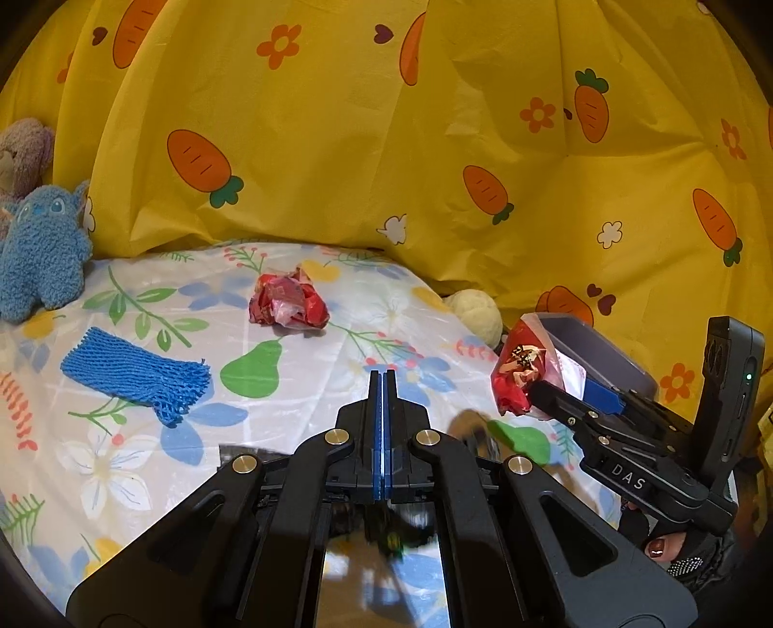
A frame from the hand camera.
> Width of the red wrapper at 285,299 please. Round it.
0.06 m
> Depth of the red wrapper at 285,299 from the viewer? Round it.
0.31 m
